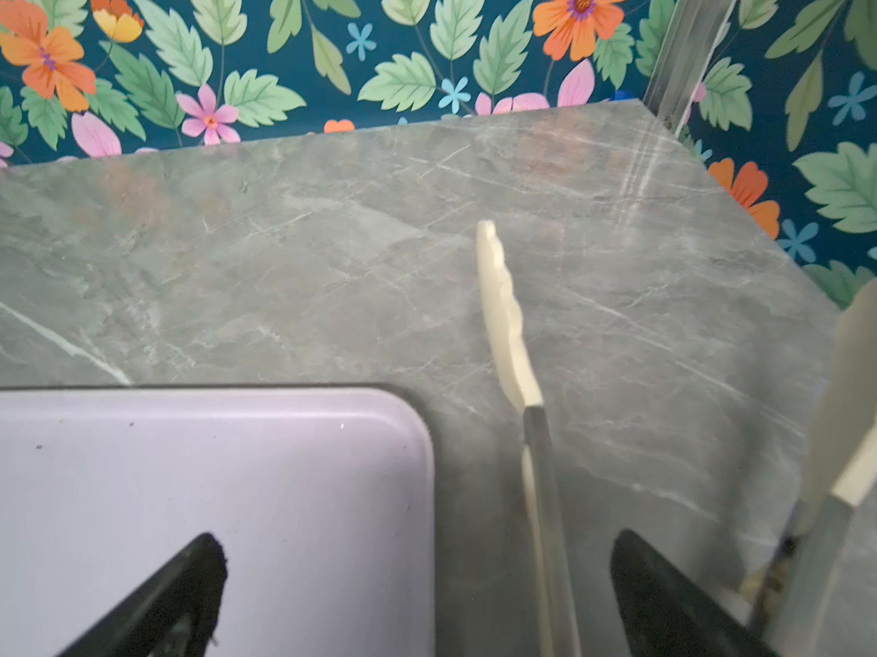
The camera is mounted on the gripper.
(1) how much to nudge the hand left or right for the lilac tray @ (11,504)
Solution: left 0.182 meters
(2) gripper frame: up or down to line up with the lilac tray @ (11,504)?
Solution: down
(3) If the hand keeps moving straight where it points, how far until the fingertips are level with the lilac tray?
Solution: 0.065 meters
